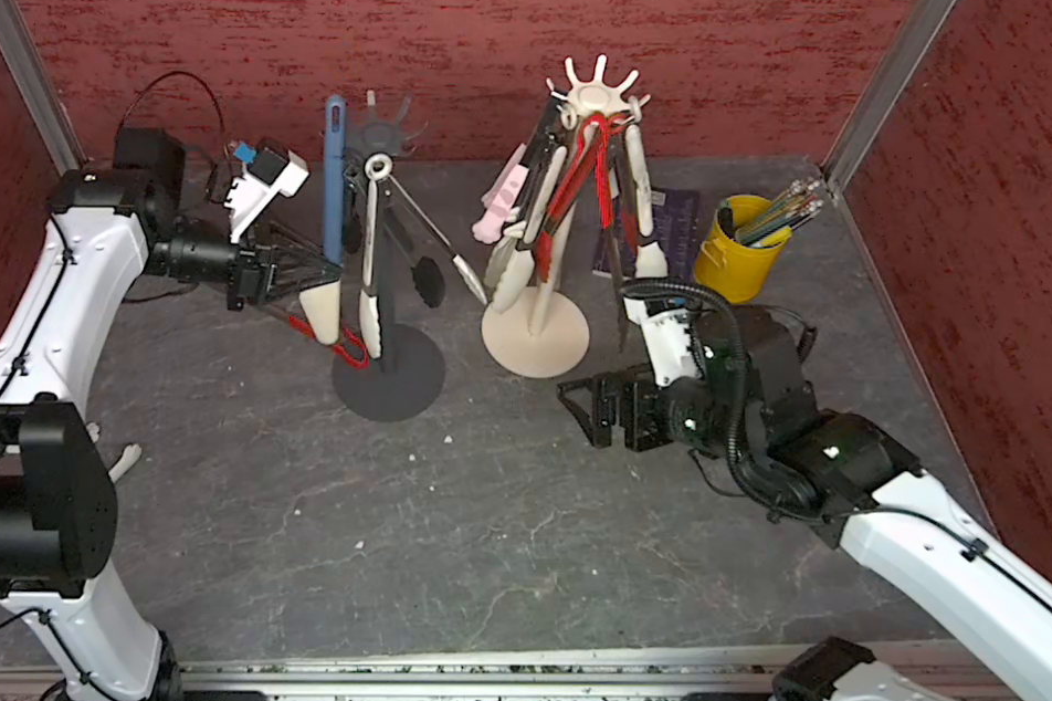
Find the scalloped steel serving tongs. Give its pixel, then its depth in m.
(512, 259), 0.822 m
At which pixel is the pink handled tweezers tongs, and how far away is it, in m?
(500, 205), 0.800 m
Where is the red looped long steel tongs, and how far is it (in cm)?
(609, 128), 71.8 cm
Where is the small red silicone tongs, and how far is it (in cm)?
(600, 124), 70.4 cm
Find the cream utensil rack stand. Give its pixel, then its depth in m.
(535, 334), 1.038 m
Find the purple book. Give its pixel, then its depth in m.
(677, 218), 1.160 m
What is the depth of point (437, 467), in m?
0.931
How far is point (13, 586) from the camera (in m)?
0.520
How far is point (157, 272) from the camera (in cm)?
70.4
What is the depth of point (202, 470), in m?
0.927
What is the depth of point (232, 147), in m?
0.691
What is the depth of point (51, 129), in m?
1.179
